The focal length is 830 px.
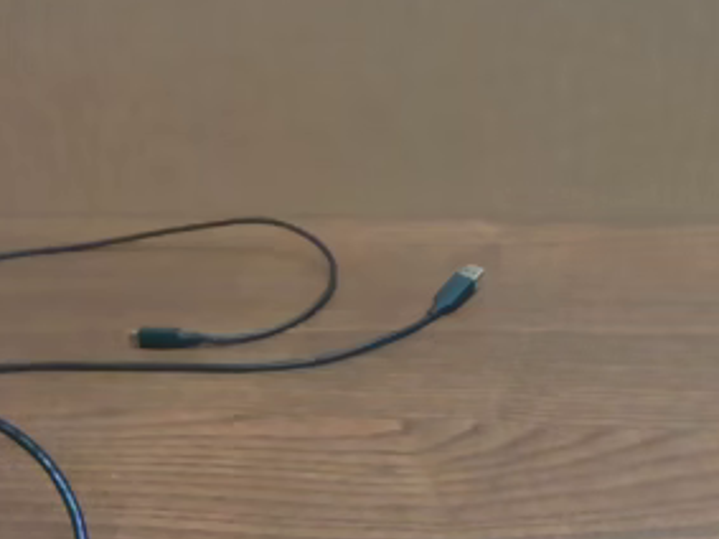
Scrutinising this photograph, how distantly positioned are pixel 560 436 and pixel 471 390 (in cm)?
6.0

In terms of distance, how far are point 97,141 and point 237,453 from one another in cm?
36.5

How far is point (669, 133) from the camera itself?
565 millimetres

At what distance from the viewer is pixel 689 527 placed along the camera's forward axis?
31.8 centimetres

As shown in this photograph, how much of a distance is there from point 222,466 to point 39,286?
26.6cm

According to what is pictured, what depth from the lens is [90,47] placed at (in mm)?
649

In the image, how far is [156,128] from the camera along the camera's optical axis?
0.664m

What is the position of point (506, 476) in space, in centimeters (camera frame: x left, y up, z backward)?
(-6.6, -9.3, -36.1)

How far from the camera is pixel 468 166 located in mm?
613

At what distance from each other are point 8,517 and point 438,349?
224mm

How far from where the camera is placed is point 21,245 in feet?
2.189

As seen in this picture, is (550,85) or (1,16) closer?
(550,85)

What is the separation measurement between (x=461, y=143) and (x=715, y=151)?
0.182 metres

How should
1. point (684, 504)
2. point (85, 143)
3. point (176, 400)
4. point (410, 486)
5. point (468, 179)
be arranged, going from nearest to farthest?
1. point (684, 504)
2. point (410, 486)
3. point (176, 400)
4. point (468, 179)
5. point (85, 143)

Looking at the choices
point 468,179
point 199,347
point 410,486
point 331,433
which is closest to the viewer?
point 410,486

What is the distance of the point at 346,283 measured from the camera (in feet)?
1.813

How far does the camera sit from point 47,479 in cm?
40.2

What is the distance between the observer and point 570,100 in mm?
574

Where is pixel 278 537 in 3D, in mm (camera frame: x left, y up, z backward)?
(33, -112, -346)

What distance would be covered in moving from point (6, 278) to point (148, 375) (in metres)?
0.191

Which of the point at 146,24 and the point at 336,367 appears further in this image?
the point at 146,24

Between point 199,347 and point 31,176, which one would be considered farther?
point 31,176

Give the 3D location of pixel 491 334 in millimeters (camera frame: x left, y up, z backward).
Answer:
(-77, -38, -472)
